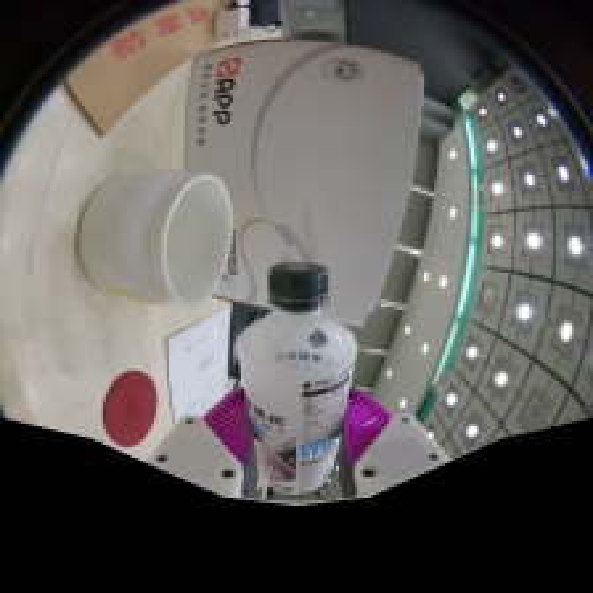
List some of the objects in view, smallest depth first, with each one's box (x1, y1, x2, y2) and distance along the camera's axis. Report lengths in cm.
- white cup: [79, 169, 233, 307]; 8.8 cm
- red round coaster: [103, 371, 156, 447]; 16.3 cm
- white cardboard box: [185, 40, 424, 326]; 16.3 cm
- white paper card: [167, 307, 230, 424]; 31.3 cm

